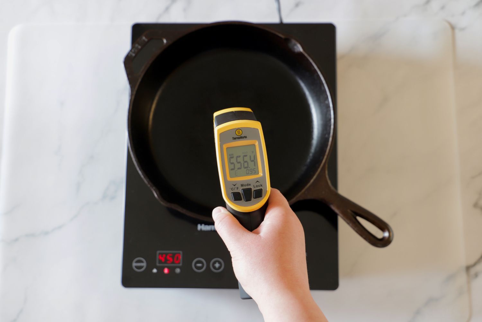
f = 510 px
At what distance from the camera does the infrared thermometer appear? 544 millimeters
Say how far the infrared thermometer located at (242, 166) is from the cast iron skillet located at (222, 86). 192 millimeters
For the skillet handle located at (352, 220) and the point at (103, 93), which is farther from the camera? the point at (103, 93)
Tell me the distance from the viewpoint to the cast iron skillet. 700 millimeters
